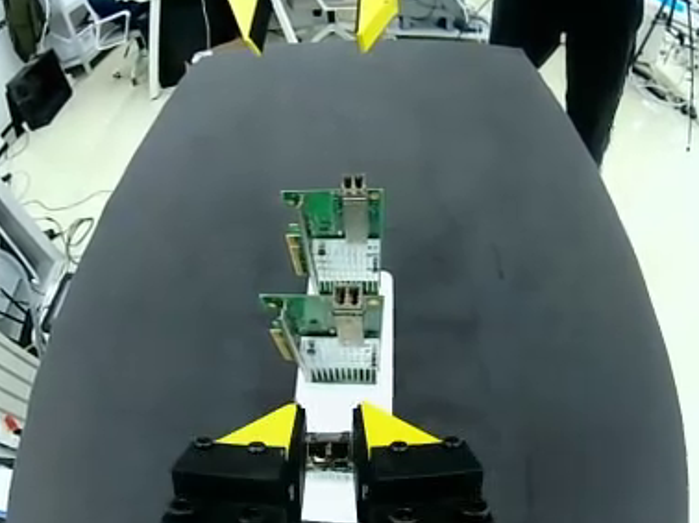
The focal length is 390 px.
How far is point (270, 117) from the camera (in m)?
0.543
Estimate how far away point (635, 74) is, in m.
2.091
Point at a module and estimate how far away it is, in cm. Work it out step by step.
Pixel: (333, 241)
Endpoints: (287, 233), (381, 233)
Apparent size = 381 − 287 = 94 px
Real size ≈ 6.5 cm
Distance from the camera = focal length × real size / apparent size = 390 × 6.5 / 94 = 27.0 cm
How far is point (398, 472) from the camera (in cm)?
7.8
